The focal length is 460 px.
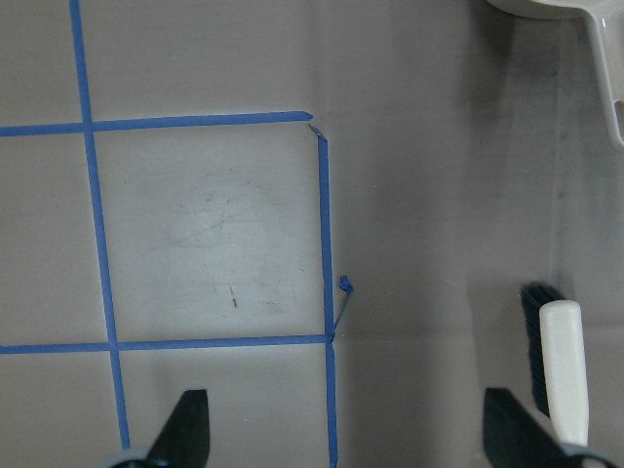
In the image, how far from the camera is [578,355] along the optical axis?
0.434 metres

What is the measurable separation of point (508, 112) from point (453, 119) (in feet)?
0.176

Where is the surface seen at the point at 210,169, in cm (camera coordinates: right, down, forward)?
(-11.1, -6.5, 46.1)

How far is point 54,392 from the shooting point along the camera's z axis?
1.650 feet

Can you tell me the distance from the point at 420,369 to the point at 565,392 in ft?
0.459

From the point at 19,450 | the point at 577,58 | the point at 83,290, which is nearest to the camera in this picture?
the point at 577,58

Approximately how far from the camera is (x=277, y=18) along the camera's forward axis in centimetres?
43.4

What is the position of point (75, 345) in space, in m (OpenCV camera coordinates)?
(-0.265, 0.121, 0.493)

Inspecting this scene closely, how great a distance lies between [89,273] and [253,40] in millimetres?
293

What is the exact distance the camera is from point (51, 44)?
0.441 meters

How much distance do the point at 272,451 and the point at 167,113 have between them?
0.382 meters

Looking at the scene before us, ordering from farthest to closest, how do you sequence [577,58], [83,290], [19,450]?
[19,450] > [83,290] > [577,58]

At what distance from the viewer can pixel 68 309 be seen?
1.600ft

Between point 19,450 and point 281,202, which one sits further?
point 19,450

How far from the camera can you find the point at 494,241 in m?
0.470

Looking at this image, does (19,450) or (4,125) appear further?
(19,450)

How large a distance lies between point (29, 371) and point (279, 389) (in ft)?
0.902

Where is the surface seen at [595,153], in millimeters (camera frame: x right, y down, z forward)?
(275, -80, 455)

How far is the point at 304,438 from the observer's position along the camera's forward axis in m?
0.508

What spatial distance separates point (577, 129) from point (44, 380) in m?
0.621

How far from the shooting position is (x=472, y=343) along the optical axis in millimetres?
489

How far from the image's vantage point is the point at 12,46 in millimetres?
441
